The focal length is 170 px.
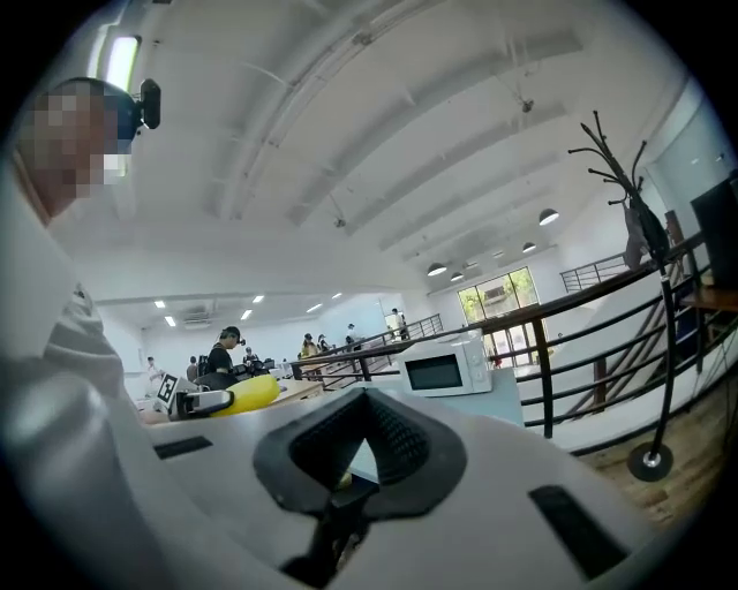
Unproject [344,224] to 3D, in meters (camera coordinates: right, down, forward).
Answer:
(-0.376, -1.151, 2.531)

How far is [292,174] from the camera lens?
213.4 centimetres

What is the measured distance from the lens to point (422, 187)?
3.221m

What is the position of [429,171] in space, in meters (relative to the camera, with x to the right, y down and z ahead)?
(1.173, -2.477, 2.820)

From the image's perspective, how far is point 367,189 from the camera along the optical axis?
10.032 feet

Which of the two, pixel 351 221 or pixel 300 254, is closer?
pixel 300 254

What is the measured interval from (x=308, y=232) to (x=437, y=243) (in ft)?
13.672

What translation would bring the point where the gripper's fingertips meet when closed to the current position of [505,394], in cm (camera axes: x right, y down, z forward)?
(56.7, 33.9, 44.4)

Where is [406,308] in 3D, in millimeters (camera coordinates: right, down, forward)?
(1218, 297, 5539)

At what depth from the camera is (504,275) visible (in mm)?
5947

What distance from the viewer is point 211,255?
79.57 inches

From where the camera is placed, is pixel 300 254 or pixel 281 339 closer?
pixel 300 254

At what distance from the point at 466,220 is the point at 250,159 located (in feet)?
17.968

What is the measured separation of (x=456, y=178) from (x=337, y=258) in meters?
3.199

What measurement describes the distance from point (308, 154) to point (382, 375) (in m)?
2.847

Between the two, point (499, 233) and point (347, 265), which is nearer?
point (347, 265)

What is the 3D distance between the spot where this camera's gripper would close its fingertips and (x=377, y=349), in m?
1.380

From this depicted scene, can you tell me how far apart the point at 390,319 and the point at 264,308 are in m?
4.380

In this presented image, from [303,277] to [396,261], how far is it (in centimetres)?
355.2

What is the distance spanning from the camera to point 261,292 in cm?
249.2

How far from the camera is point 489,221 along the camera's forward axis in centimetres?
446.9

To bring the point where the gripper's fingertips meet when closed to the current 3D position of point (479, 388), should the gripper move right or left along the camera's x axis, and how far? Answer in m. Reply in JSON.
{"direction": "right", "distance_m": 0.479}

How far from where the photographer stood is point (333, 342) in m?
5.953

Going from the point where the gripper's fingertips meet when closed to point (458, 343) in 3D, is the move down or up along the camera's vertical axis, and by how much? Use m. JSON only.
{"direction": "down", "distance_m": 0.145}

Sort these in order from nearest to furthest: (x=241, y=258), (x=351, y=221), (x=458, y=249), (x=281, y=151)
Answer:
(x=281, y=151)
(x=241, y=258)
(x=351, y=221)
(x=458, y=249)

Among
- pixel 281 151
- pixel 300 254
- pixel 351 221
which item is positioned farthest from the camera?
pixel 351 221

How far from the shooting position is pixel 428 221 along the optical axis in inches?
172.21
